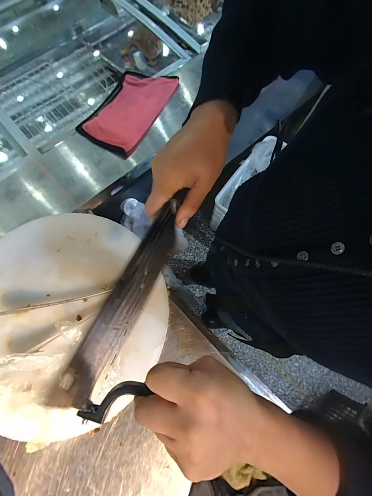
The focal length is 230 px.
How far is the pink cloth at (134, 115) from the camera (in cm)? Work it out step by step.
Opposite edges: (176, 76), (116, 155)
Real size ≈ 28.8 cm
Size in the image = √((176 − 116)² + (155 − 76)²) = 99 px
Distance from the camera = focal length × real size / size in the image = 230 × 28.8 / 99 = 66.9 cm
